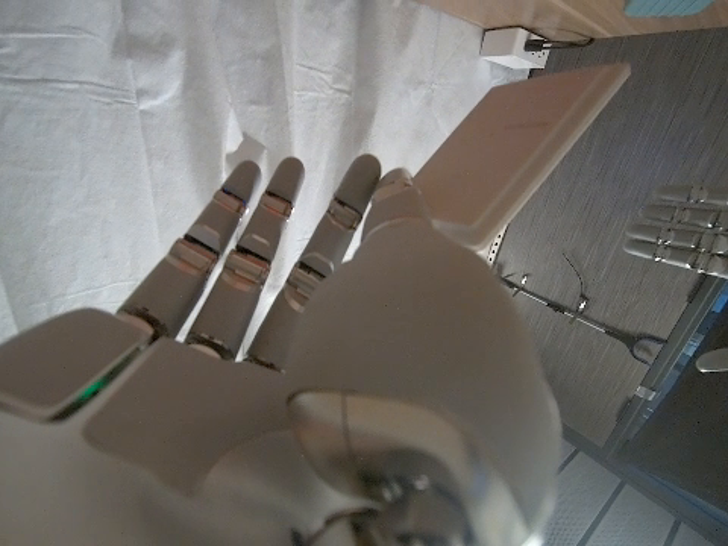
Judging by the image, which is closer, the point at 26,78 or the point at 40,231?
the point at 26,78

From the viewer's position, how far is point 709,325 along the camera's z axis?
5.319 feet

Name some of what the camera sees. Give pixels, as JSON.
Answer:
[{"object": "calculator", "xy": [520, 152]}]

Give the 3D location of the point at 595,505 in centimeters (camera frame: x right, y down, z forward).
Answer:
(104.1, 99.4, 172.6)

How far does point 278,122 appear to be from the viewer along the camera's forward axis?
528mm

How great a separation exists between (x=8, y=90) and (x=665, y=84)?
214.9cm

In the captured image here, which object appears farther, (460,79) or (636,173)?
(636,173)

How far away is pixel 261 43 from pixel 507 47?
1.686 ft

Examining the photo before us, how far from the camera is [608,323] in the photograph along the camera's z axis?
73.14 inches

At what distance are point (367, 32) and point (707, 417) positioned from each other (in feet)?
6.607

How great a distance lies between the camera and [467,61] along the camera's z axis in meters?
0.762

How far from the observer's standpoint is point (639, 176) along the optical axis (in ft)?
5.692

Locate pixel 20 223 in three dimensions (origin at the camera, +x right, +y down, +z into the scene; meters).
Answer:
(-0.405, -0.055, 0.337)

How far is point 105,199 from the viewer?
1.285 feet

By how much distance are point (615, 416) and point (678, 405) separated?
0.250 m

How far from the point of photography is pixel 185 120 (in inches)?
17.18

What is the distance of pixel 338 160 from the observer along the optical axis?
64.2 centimetres

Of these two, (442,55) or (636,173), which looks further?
(636,173)
